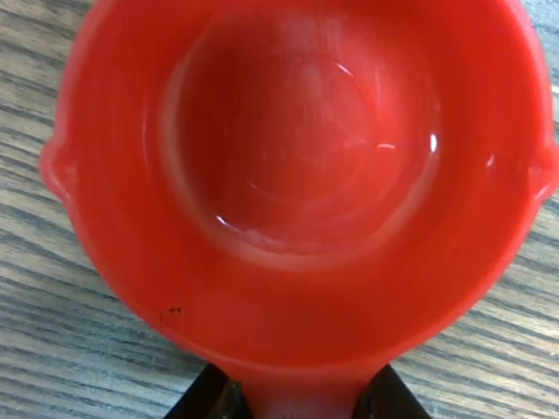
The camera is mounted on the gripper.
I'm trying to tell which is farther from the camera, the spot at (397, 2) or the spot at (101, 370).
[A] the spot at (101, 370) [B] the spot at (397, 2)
A
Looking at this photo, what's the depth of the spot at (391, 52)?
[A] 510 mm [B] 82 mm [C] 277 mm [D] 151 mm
B
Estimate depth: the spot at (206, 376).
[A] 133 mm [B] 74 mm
B
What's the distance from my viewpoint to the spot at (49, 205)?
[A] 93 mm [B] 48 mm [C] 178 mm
A
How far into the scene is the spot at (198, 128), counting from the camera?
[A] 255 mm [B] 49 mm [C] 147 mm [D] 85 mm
D
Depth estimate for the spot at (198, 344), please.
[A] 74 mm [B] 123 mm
A
